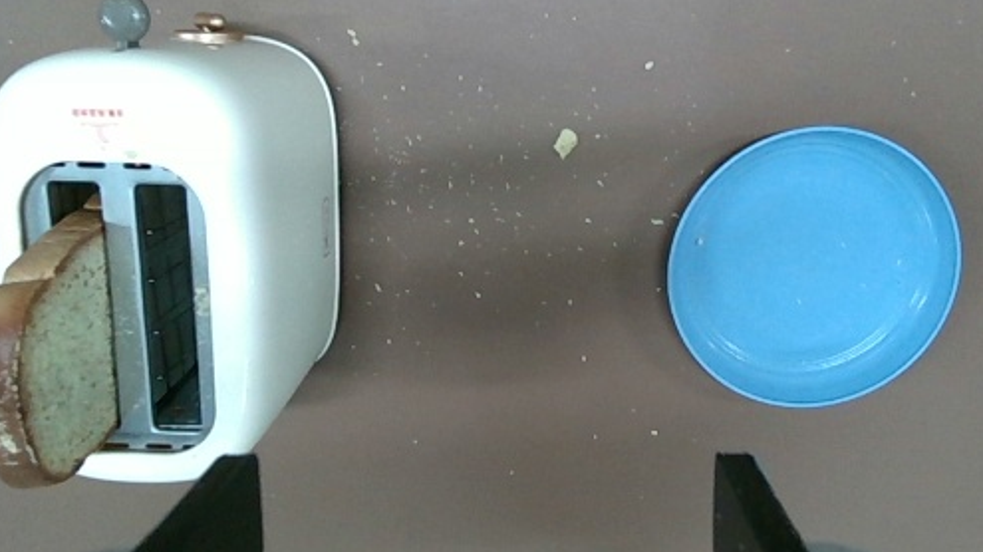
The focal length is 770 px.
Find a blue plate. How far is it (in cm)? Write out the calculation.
Pixel: (817, 249)
Opposite edges: (670, 267), (960, 267)
Size in pixels = 960 - 670 = 290 px
True size ≈ 19.6 cm
Distance = focal length · true size / size in pixels = 770 · 19.6 / 290 = 52.0 cm
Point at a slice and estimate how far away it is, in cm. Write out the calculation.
Pixel: (40, 344)
Opposite edges: (33, 245), (49, 482)
Size in pixels = √((49 - 33)² + (482 - 245)²) = 238 px
True size ≈ 10.3 cm
Distance = focal length · true size / size in pixels = 770 · 10.3 / 238 = 33.3 cm
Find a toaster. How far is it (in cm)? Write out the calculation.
Pixel: (199, 132)
Opposite edges: (162, 40), (162, 479)
Size in pixels = 479 - 40 = 439 px
True size ≈ 22.2 cm
Distance = focal length · true size / size in pixels = 770 · 22.2 / 439 = 38.9 cm
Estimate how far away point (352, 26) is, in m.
0.503
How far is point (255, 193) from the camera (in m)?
0.376
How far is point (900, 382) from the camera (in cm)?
55.9
